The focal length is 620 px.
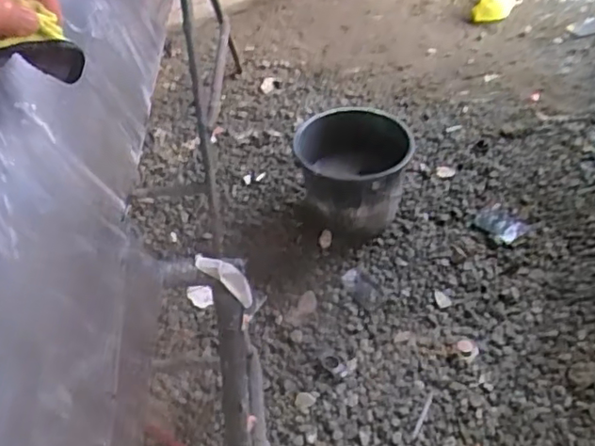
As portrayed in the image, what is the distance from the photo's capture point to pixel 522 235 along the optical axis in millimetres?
1474

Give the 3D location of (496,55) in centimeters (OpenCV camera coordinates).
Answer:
(66.9, -56.4, 207.8)

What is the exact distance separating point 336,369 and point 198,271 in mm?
748

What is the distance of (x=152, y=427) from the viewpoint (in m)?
1.18

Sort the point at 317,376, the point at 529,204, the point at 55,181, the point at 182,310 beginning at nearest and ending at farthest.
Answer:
the point at 55,181, the point at 317,376, the point at 182,310, the point at 529,204

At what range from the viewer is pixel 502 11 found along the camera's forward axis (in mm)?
2180

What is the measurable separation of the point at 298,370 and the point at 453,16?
159.9 centimetres

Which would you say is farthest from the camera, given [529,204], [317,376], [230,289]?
[529,204]

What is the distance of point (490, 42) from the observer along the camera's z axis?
7.021 feet

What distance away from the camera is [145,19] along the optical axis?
748 mm

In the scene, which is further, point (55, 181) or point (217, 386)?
point (217, 386)

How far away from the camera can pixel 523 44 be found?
212.9cm

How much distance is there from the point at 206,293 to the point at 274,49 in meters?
1.08

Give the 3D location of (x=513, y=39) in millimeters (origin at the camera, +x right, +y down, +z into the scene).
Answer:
(752, -637, 2152)

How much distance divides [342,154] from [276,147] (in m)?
0.25

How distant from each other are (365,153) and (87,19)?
104.0cm

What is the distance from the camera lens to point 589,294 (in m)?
1.34

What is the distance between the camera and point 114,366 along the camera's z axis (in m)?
0.50

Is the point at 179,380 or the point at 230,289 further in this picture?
the point at 179,380

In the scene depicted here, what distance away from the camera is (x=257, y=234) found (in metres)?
1.58

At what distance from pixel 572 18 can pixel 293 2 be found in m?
1.02

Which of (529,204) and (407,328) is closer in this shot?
(407,328)

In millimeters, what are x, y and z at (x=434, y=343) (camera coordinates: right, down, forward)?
(283, 250, 1277)
